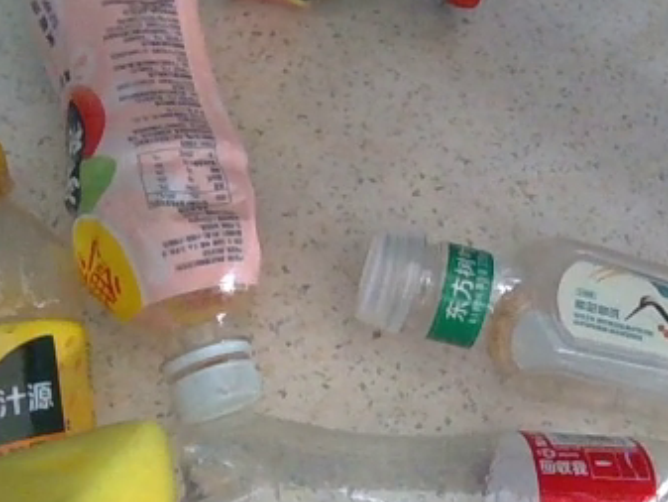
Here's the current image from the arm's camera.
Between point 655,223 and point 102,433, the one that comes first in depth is point 102,433.
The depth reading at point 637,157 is 38 centimeters.
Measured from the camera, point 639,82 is 40 centimeters away.
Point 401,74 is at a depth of 39 centimeters.
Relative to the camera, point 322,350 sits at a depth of 33 centimeters.
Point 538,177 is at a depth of 37 centimeters.
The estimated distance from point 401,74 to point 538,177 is 9 centimeters.
